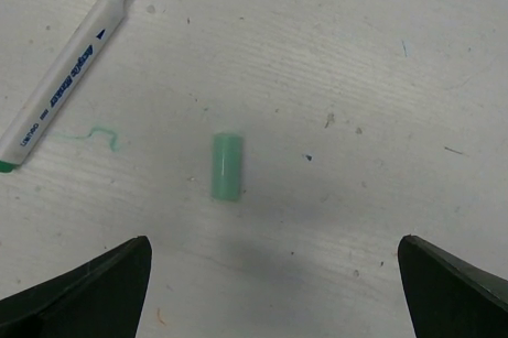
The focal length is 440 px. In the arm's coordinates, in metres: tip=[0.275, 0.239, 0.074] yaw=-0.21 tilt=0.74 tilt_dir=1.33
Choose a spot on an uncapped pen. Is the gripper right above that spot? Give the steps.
Uncapped pen: at (65, 71)
Spot straight below the gripper: (271, 195)
Gap right in the image ≈ -0.091 m
Gap up in the image ≈ 0.058 m
Image right, in the arm's axes = (cos(yaw), sin(yaw)) = (cos(-0.21), sin(-0.21)) = (0.978, -0.208)
Image up, in the arm's axes = (-sin(yaw), cos(yaw)) = (0.208, 0.978)
Move = gap right × image right + gap up × image up = -0.091 × (0.978, -0.208) + 0.058 × (0.208, 0.978) = (-0.077, 0.076) m
New position = tip + move = (0.275, 0.239) + (-0.077, 0.076) = (0.198, 0.315) m
Length of the move = √((-0.077)² + 0.076²) = 0.108 m
Lined up (within 0.02 m)? 0.108 ≥ 0.02, so no
